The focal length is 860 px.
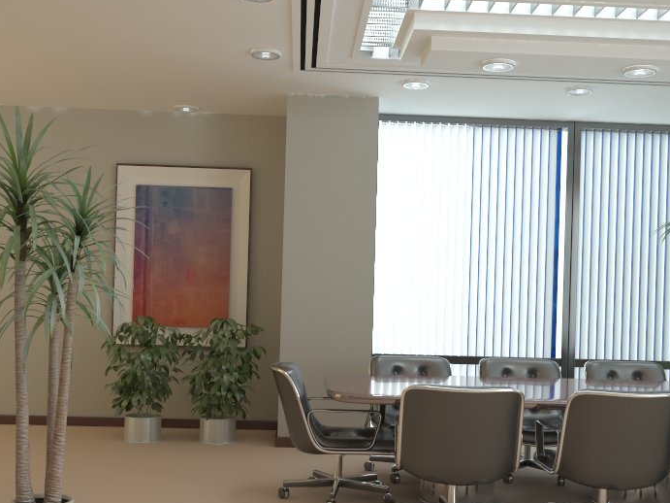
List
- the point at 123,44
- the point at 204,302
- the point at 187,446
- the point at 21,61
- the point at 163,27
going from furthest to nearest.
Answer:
the point at 204,302 > the point at 187,446 > the point at 21,61 > the point at 123,44 > the point at 163,27

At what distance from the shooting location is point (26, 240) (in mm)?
3566

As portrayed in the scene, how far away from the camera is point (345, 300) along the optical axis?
7.38m

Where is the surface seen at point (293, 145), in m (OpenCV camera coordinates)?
(-0.36, -0.91, 7.43)

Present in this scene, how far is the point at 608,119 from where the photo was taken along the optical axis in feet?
26.6

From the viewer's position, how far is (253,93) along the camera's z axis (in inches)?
295

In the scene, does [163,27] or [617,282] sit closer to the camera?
[163,27]

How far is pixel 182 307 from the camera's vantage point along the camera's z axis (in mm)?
8197

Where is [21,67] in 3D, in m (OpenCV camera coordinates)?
(-2.47, -1.45, 6.85)

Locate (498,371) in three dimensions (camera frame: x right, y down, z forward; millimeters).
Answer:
(1285, 940, 6660)

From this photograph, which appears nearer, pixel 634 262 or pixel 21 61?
pixel 21 61

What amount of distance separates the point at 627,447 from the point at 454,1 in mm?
2776

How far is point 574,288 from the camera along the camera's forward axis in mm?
8131

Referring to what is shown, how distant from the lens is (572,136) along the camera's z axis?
8210 mm

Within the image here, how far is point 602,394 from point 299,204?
3.66 metres

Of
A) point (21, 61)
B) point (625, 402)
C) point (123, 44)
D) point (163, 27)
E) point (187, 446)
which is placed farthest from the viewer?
point (187, 446)

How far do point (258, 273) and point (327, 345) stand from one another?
1.30 meters

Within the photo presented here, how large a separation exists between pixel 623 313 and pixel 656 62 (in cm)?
333

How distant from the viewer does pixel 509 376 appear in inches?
264

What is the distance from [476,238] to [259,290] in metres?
2.15

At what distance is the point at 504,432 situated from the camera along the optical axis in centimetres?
447

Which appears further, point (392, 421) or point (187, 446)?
point (187, 446)

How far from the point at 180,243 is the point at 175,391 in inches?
56.3
